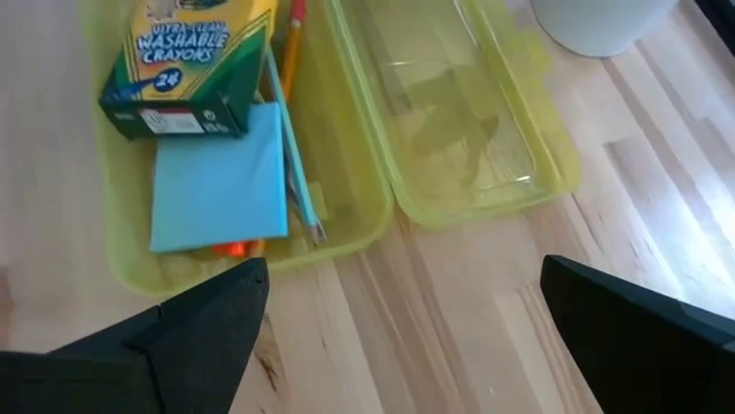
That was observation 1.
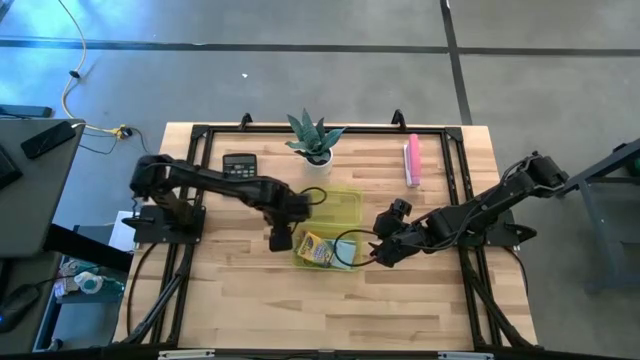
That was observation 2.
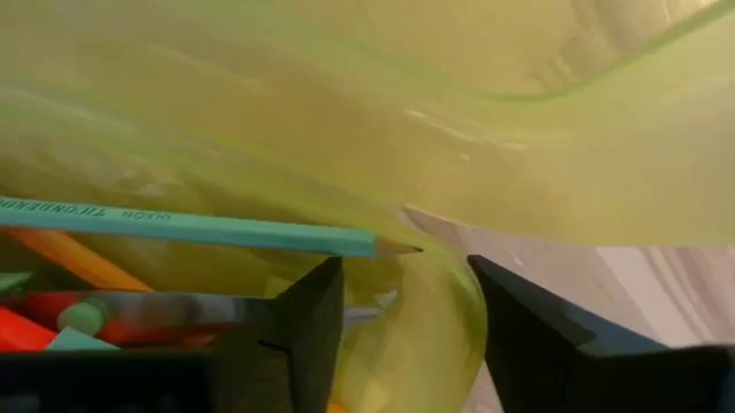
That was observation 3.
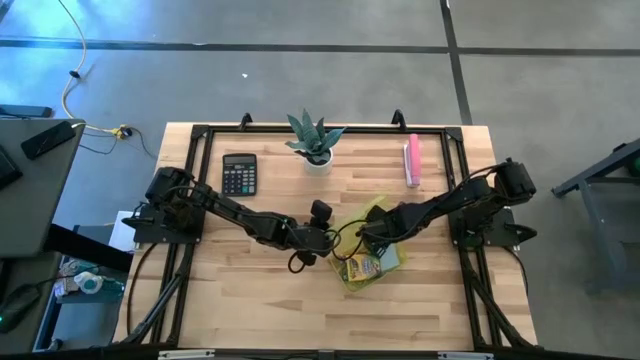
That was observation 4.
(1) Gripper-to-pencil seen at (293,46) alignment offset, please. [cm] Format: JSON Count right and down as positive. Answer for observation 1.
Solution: {"right_cm": -7, "down_cm": -7}
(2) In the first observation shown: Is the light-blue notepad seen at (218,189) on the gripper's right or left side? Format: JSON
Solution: {"value": "left"}
